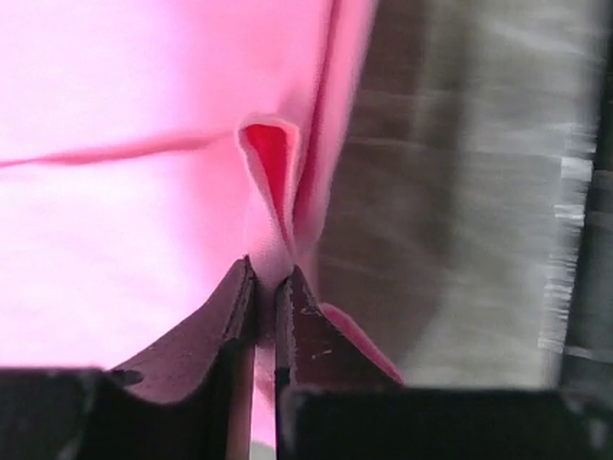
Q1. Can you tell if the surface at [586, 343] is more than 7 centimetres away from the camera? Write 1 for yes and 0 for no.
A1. 1

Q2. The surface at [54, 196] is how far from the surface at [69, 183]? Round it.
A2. 1 centimetre

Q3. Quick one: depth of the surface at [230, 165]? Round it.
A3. 19 centimetres

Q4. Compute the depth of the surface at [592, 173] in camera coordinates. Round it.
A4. 16 centimetres

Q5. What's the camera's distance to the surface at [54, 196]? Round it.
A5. 22 centimetres

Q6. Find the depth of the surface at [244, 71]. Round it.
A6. 18 centimetres

